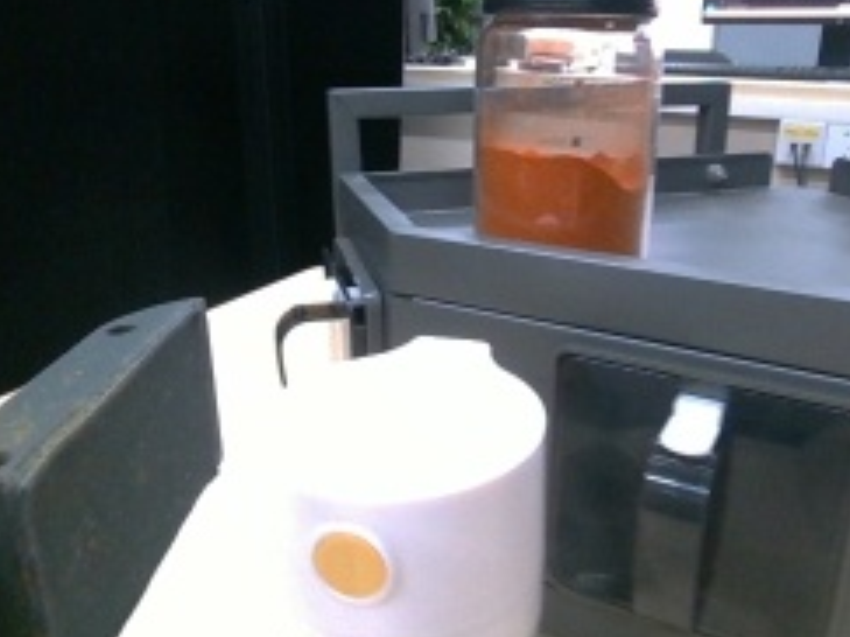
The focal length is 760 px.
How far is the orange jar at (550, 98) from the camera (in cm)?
25.5
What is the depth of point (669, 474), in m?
0.210
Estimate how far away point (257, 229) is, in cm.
166.3
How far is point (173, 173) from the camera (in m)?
1.526
